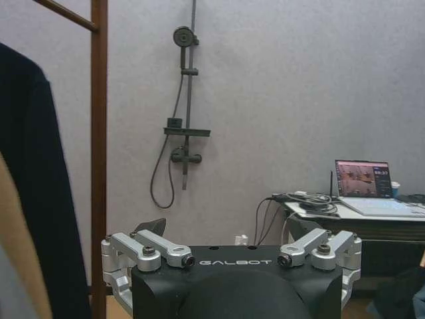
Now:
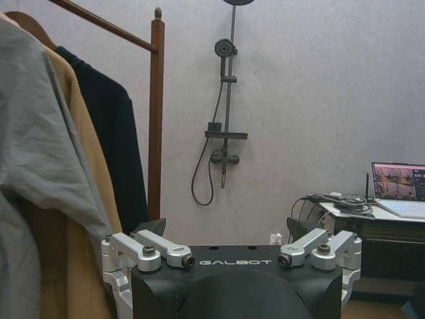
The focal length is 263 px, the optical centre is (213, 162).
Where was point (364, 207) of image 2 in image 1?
[329, 206]
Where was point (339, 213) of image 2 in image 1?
[304, 214]
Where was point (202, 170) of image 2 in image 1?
[162, 170]
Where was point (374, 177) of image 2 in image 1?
[338, 174]
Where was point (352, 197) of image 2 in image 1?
[316, 196]
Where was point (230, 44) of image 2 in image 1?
[190, 33]
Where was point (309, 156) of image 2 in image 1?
[273, 154]
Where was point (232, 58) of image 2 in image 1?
[193, 49]
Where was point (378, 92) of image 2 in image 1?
[341, 89]
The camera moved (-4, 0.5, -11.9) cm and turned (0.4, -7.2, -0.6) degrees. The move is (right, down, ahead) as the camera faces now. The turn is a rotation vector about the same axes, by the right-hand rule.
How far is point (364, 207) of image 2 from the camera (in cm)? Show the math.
Match in image 1: (329, 206)
Lens distortion: small
With the camera's turn undone = (329, 206) rotated by (-0.4, 7.2, 0.6) degrees = (371, 212)
Shift in x = 371 − 364 = 7 px, too small to triangulate
Depth by eye ≈ 141.0 cm
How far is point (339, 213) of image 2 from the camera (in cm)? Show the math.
Match in image 1: (304, 214)
Lens distortion: small
With the camera's turn undone = (304, 214) rotated by (-0.4, 7.2, 0.6) degrees = (342, 220)
Shift in y = 220 − 213 = 7 px, too small to triangulate
Depth by eye ≈ 130.7 cm
